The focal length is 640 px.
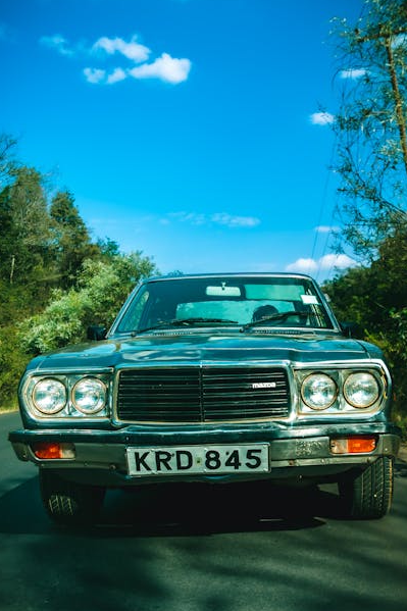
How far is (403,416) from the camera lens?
8.17 metres

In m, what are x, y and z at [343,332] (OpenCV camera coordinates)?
(1.04, 0.20, 4.71)

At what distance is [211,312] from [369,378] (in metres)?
1.79

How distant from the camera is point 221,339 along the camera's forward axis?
3.91 meters

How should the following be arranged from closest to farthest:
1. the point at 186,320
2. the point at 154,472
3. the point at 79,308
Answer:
1. the point at 154,472
2. the point at 186,320
3. the point at 79,308

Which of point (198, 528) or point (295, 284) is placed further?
point (295, 284)

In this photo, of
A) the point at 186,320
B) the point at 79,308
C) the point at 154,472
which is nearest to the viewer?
the point at 154,472

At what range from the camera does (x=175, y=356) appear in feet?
11.7

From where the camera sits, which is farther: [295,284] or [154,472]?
[295,284]

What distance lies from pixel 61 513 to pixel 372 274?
709 cm

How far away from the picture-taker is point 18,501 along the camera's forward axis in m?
4.88

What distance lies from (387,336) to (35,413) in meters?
7.27

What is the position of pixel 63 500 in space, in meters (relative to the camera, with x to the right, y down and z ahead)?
(-0.86, 1.20, 3.92)

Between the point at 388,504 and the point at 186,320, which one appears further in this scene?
the point at 186,320

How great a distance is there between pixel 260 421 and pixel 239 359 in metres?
0.35

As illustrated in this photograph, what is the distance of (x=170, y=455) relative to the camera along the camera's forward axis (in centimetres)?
335

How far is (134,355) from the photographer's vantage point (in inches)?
144

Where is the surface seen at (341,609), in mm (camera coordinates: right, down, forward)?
(578, 1277, 2652)

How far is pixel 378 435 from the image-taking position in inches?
134

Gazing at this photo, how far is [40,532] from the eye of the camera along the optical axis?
155 inches

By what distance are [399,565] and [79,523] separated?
77.8 inches

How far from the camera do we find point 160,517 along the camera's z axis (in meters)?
4.18

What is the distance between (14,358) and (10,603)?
18.2 metres
